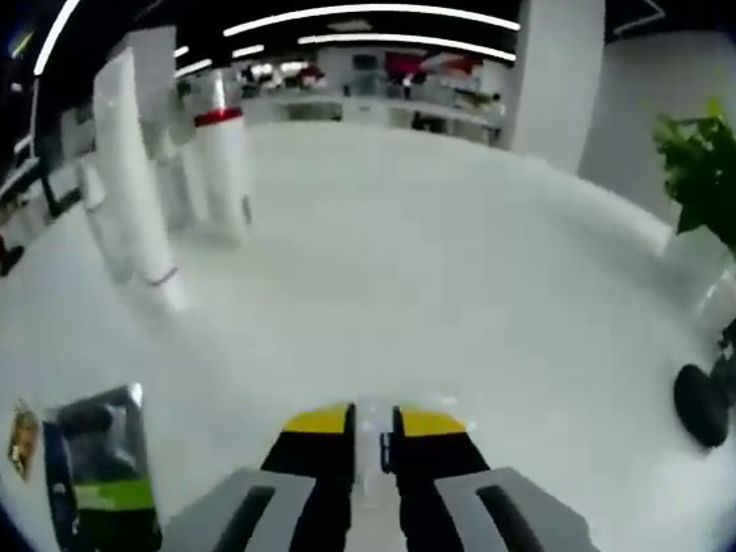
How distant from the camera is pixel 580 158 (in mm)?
1744

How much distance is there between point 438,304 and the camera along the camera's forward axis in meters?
0.203

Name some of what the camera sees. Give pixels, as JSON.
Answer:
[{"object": "dark sachet", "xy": [97, 485]}, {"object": "tall tube", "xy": [132, 167]}]

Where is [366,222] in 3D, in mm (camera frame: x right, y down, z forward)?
(-2, -56, 292)

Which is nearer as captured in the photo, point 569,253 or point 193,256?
point 193,256

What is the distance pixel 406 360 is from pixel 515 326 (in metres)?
0.091

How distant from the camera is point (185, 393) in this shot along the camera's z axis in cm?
13.1

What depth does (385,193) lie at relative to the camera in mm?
361

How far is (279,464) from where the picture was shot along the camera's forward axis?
64 mm

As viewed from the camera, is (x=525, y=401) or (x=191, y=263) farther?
(x=191, y=263)

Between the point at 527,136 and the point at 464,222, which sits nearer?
the point at 464,222

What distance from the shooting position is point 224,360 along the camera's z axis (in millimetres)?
154

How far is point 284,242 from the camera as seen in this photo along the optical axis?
0.258 meters

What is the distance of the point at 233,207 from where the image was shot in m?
0.237

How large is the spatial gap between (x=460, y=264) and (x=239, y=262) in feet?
0.651

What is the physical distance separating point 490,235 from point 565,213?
236 millimetres

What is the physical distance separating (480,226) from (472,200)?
0.084 metres

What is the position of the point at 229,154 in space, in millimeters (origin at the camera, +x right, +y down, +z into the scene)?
(-122, -107, 207)
